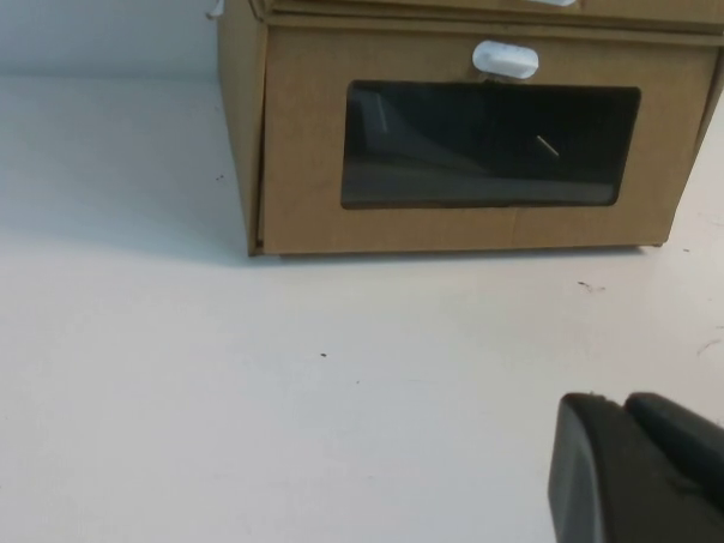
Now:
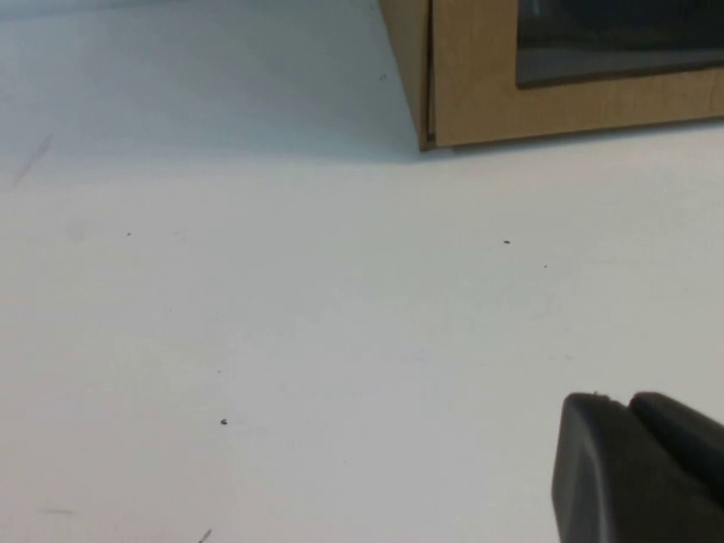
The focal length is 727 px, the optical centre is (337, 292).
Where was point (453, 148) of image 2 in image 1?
[280, 255]
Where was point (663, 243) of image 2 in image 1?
[464, 365]
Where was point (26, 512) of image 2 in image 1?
out of view
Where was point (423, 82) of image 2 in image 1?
[254, 191]
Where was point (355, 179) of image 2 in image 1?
[180, 278]
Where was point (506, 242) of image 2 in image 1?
[323, 355]
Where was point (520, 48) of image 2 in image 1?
[346, 171]
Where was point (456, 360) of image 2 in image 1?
[261, 476]
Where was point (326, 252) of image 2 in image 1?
[140, 354]
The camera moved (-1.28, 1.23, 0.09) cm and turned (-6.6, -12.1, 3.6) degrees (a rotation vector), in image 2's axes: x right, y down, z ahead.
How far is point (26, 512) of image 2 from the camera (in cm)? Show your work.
Match in image 1: out of view, so can't triangulate
Depth ~ 27.3 cm
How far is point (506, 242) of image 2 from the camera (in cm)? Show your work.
Match in image 1: (323, 355)
Lens distortion: small
With the camera's turn undone = (323, 355) rotated by (6.6, 12.1, -3.6) degrees = (480, 267)
Disparity in x = 480 - 506 = -26 px
Pixels from centre = 480 - 337 = 143 px
Depth = (focal length * move right - pixels from centre * move ahead) / disparity = (727 * (-1.28) - 143 * 0.09) / (-26) = (-930.56 - 12.87) / (-26) = -943.43 / (-26) = 36.3 cm
